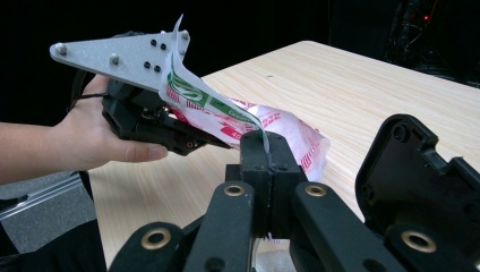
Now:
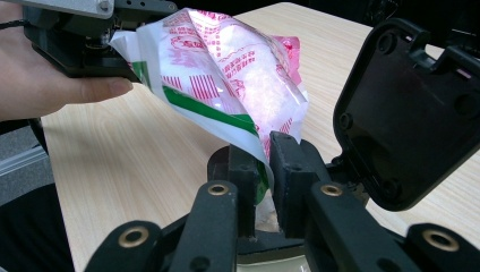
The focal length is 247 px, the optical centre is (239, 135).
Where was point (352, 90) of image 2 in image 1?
[372, 164]
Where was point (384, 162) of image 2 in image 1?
hidden
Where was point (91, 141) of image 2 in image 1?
[129, 185]
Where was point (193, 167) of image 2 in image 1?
hidden
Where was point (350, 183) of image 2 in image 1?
hidden
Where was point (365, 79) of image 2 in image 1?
[383, 158]
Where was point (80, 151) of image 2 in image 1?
[120, 195]
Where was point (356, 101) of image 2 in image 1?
[375, 175]
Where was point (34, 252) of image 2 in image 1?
out of view
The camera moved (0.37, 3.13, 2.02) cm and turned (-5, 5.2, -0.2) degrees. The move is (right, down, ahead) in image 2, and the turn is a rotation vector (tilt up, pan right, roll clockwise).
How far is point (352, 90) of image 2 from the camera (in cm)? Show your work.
Same point in image 1: (372, 164)
Lens distortion: small
With the camera's turn undone = (372, 164) rotated by (5, -5.2, 0.2) degrees = (344, 142)
Disparity in y = 142 - 90 = 52 px
Pixels from centre = 142 - 135 = 7 px
Depth = (focal length * move down - pixels from centre * move ahead) / disparity = (247 * 3.13 - 7 * 2.02) / 52 = (773.11 - 14.14) / 52 = 758.97 / 52 = 14.6 cm
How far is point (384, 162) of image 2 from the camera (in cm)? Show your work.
Same point in image 1: hidden, so can't triangulate
Depth by eye ~ 12.0 cm
